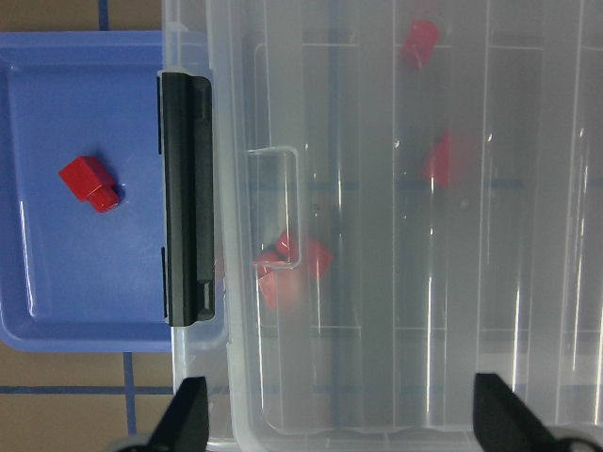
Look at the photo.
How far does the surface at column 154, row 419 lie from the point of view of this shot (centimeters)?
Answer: It's roughly 51.3 centimeters from the lens.
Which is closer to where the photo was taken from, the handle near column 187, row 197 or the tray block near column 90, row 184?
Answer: Looks like the handle.
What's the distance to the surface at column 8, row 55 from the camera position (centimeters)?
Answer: Somewhere near 43.8 centimeters.
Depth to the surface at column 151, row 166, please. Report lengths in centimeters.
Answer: It's about 46.9 centimeters away.
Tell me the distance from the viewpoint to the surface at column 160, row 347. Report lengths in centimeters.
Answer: It's roughly 47.8 centimeters from the lens.
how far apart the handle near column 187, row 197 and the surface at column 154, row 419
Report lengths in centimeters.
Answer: It's about 33.8 centimeters.
